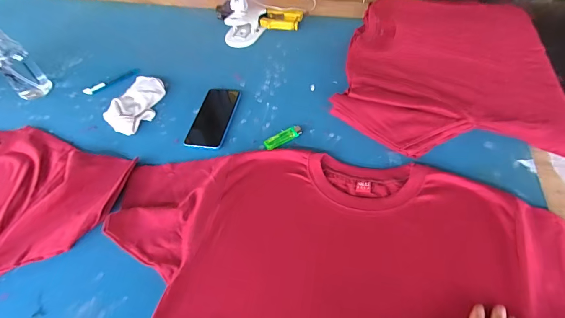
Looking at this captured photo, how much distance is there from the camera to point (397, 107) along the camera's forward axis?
2.062ft

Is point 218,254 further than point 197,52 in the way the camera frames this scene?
No

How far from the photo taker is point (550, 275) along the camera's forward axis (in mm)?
456

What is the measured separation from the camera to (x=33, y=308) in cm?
48.6

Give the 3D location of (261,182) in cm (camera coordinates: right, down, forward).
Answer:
(-3.7, 4.0, 58.8)

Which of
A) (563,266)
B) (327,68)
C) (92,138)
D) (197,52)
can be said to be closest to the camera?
(563,266)

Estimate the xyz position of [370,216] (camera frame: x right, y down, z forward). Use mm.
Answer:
(141, 91, 529)

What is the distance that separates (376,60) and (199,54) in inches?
17.57

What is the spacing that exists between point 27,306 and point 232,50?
2.153ft

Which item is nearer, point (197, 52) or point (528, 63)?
point (528, 63)

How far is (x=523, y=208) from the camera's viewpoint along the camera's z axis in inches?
20.34

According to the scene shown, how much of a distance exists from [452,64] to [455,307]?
20.36 inches

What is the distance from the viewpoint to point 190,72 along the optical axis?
0.798m

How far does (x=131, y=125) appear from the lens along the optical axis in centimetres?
68.3

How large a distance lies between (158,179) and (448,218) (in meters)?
0.499

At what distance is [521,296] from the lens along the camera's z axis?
445 mm

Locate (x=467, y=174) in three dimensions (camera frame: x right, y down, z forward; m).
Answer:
(0.320, 0.026, 0.560)

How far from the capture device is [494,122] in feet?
1.997

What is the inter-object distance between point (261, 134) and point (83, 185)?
13.04 inches

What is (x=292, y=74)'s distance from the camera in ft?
2.549

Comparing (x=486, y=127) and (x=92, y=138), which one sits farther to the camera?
(x=92, y=138)

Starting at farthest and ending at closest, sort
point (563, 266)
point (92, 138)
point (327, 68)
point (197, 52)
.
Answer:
1. point (197, 52)
2. point (327, 68)
3. point (92, 138)
4. point (563, 266)

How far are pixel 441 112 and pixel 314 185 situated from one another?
28.9cm
